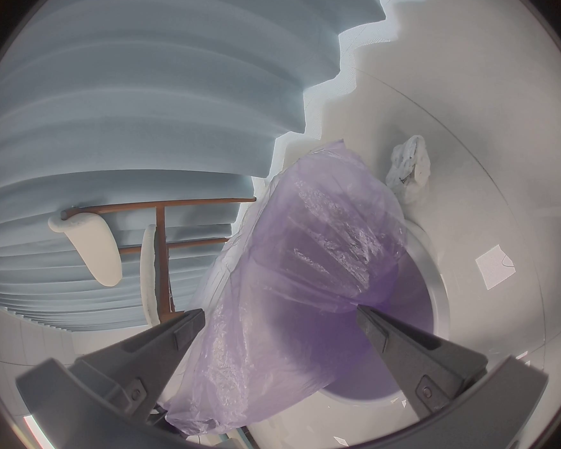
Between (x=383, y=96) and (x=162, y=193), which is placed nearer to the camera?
(x=383, y=96)

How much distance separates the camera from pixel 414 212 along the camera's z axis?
0.814ft

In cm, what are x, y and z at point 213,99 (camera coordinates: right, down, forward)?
(-13.8, -25.7, 27.9)

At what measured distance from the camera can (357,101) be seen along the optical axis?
0.999 ft

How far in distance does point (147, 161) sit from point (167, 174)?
0.142m

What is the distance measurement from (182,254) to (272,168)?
64.2cm

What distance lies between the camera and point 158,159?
1.171 ft

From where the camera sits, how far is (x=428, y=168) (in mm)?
199

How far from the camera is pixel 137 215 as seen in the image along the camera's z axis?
51.8 cm

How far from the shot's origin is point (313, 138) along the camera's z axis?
1.401 feet

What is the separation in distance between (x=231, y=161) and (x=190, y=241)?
0.490 meters

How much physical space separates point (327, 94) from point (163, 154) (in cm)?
46.0

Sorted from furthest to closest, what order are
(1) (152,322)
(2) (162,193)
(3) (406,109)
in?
(2) (162,193)
(1) (152,322)
(3) (406,109)

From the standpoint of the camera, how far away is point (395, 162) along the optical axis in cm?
24.1

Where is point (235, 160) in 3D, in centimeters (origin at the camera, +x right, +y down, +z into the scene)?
(-14.1, -20.0, 49.3)

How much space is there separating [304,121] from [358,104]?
0.149 metres

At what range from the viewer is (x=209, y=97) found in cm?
27.2

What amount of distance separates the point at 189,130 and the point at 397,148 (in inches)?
19.36

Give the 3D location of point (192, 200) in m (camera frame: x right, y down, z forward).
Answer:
(-0.302, -0.084, 0.525)

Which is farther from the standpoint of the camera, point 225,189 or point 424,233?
point 225,189

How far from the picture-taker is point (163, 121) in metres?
0.329

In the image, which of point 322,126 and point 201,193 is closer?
point 322,126

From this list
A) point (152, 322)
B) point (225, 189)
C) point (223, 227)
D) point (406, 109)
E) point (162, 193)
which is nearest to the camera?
point (406, 109)
